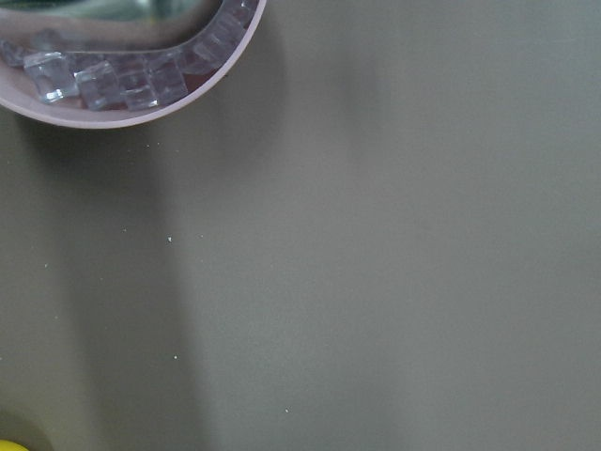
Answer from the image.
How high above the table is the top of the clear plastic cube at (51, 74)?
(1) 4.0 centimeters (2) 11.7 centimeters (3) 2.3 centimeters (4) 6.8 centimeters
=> 4
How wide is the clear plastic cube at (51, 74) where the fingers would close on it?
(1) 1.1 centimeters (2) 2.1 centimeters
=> 2
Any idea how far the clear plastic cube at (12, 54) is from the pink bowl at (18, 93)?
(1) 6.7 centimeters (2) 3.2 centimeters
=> 2
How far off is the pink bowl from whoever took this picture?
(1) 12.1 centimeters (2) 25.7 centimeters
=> 2
